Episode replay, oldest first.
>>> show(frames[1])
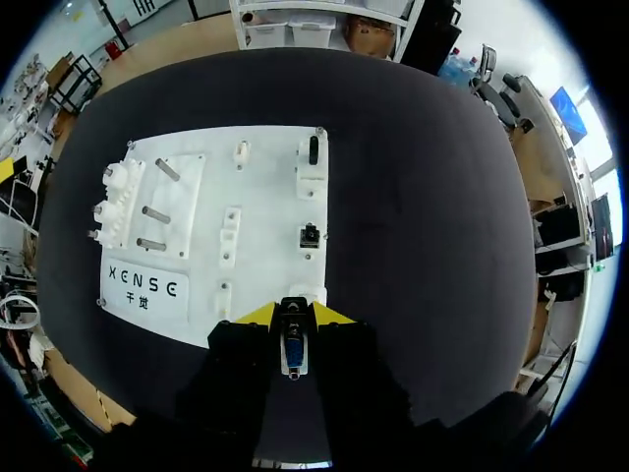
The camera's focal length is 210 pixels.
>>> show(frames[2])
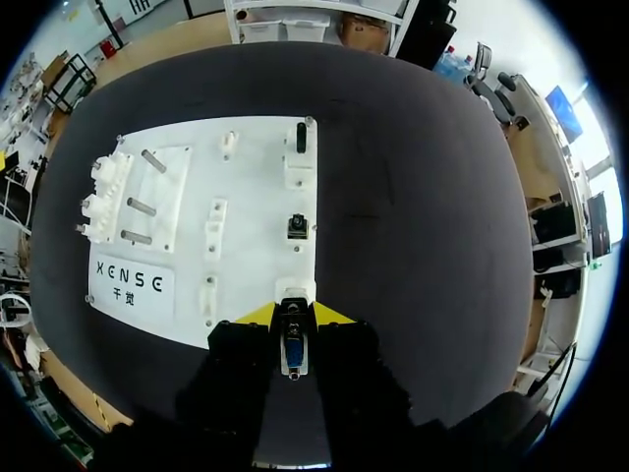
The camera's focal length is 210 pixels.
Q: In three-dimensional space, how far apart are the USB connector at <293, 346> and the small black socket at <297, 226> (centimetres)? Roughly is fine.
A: 10 centimetres
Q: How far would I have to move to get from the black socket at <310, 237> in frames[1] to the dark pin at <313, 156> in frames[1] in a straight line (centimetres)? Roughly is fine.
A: 7 centimetres
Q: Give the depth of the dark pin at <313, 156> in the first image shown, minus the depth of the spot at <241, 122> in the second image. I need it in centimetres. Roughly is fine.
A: -3 centimetres
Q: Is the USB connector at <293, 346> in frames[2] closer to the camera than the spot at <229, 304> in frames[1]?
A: yes
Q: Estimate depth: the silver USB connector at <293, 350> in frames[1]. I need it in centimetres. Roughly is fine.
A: 10 centimetres
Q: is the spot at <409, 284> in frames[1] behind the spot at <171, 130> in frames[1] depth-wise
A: no
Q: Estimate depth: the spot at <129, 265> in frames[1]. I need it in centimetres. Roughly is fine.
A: 18 centimetres
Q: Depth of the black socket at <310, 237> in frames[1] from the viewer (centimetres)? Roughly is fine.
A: 18 centimetres
